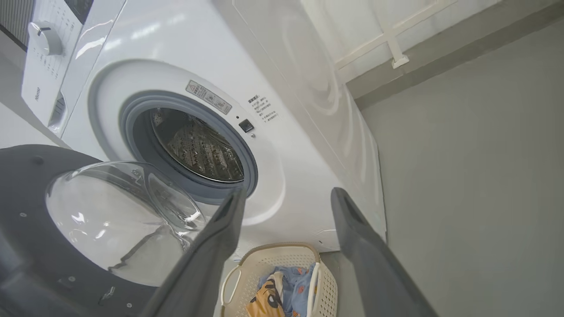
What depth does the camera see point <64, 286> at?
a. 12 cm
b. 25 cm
b
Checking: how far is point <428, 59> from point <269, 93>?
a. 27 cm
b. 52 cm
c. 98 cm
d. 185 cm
c
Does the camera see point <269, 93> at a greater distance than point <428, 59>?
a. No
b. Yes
a
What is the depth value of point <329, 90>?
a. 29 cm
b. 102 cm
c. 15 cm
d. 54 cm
d
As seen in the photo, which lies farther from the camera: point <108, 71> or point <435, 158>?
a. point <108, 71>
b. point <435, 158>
b
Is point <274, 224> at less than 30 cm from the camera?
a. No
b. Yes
a
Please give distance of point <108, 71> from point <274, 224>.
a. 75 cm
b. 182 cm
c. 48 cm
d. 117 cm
c
